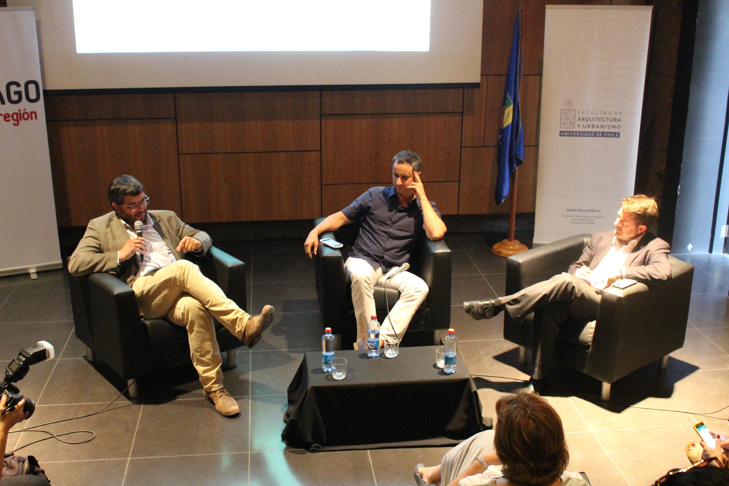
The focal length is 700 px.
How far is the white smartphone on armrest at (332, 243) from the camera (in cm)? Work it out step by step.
Edge pixels: (320, 239), (342, 247)
Actual size ≈ 13.7 cm
Size in pixels = √((342 - 320)² + (247 - 239)²) = 23 px
Depth = focal length · actual size / size in pixels = 700 · 13.7 / 23 = 417.0 cm
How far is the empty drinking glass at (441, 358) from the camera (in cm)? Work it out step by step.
Edge pixels: (442, 345), (437, 367)
Actual size ≈ 11.0 cm
Size in pixels = √((442 - 437)² + (367 - 345)²) = 23 px
Depth = focal length · actual size / size in pixels = 700 · 11.0 / 23 = 334.8 cm
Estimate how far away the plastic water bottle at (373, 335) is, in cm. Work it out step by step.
Edge pixels: (374, 314), (372, 357)
Actual size ≈ 21.2 cm
Size in pixels = √((374 - 372)² + (357 - 314)²) = 43 px
Depth = focal length · actual size / size in pixels = 700 · 21.2 / 43 = 345.1 cm
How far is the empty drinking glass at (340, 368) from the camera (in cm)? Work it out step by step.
Edge pixels: (339, 357), (339, 379)
Actual size ≈ 10.3 cm
Size in pixels = 379 - 357 = 22 px
Depth = focal length · actual size / size in pixels = 700 · 10.3 / 22 = 327.7 cm
